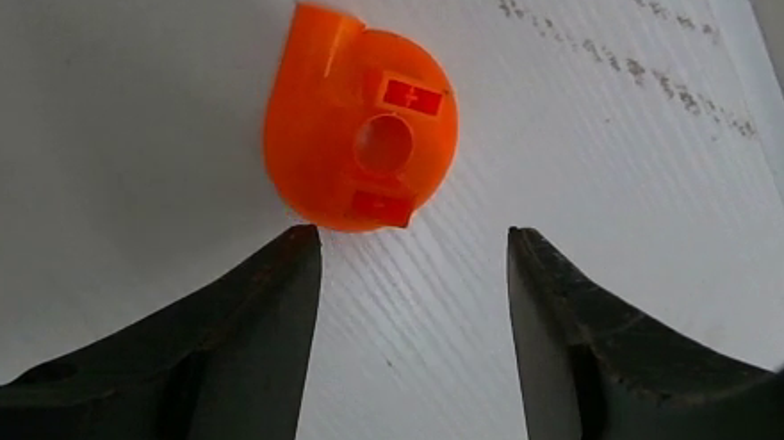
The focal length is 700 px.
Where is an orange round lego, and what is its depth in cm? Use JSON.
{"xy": [362, 118], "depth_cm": 14.9}
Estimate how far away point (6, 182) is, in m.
0.132
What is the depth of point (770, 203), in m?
0.232
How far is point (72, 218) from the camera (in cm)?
13.9
